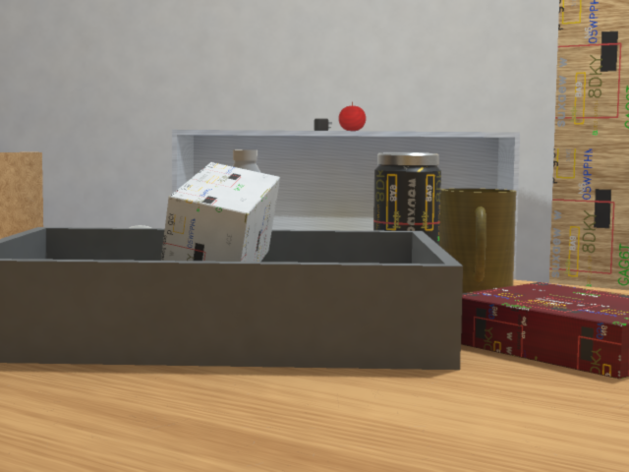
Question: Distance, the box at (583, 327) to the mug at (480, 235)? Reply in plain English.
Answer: In the real scene, the box at (583, 327) and the mug at (480, 235) are separated by 26.7 cm, point to point.

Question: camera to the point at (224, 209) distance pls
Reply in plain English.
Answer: The depth at the point at (224, 209) is 73.3 cm.

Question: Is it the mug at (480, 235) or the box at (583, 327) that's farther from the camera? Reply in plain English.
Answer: Of the mug at (480, 235) and the box at (583, 327), the one sitting further away is the mug.

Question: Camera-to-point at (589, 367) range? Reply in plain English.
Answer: Along the camera's viewing axis, the point at (589, 367) is 67.9 cm out.

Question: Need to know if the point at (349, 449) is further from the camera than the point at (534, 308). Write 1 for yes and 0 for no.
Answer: 0

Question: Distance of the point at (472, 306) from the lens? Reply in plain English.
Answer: Relative to the camera, the point at (472, 306) sits at a depth of 75.6 cm.

